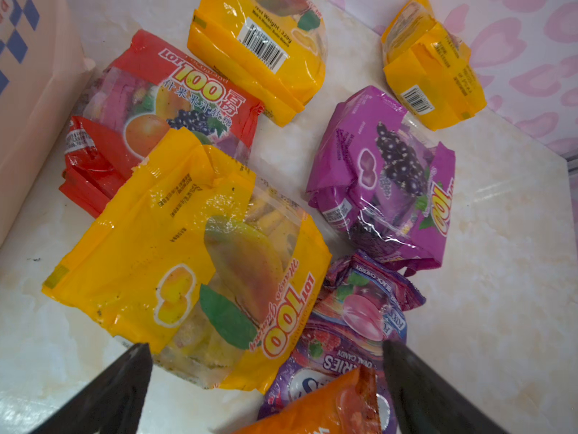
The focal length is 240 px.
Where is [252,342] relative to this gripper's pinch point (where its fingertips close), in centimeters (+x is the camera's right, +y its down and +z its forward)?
(-1.6, 3.2, 7.5)

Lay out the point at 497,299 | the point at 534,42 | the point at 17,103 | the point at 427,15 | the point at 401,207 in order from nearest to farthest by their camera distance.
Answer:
1. the point at 17,103
2. the point at 401,207
3. the point at 427,15
4. the point at 497,299
5. the point at 534,42

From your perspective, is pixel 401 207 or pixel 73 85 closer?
pixel 73 85

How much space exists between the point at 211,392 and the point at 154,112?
8.95 inches

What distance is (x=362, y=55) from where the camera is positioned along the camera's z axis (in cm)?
38.8

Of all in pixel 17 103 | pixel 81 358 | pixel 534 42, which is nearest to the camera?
pixel 17 103

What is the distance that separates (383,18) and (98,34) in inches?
16.80

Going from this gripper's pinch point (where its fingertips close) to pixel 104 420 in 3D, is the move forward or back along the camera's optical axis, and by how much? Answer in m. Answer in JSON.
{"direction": "back", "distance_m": 0.028}

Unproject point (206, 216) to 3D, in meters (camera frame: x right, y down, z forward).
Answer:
(-0.060, 0.000, 0.169)

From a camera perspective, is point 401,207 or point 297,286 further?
point 401,207

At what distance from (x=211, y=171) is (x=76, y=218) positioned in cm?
13.3

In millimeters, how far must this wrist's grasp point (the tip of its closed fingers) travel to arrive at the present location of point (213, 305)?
69

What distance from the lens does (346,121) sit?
0.247 meters

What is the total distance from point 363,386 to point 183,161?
0.732ft

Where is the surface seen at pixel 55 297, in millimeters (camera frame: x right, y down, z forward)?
(-131, 42, 123)

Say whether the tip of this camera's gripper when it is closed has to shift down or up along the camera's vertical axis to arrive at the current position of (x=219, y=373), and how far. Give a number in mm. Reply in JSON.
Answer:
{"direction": "down", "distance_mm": 47}

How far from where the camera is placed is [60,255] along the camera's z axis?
7.27 inches

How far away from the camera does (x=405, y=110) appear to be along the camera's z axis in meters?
0.278

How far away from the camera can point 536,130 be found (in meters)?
0.521

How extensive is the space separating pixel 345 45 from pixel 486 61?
25.3cm

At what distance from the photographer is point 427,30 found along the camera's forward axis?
301mm

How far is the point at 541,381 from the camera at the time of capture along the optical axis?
346mm

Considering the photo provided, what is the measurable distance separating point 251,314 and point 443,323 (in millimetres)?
263

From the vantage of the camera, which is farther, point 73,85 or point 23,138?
point 73,85

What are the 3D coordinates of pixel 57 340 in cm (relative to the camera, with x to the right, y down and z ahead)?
(-18.0, 9.0, 17.1)

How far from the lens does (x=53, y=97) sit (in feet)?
0.507

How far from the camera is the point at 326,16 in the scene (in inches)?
15.03
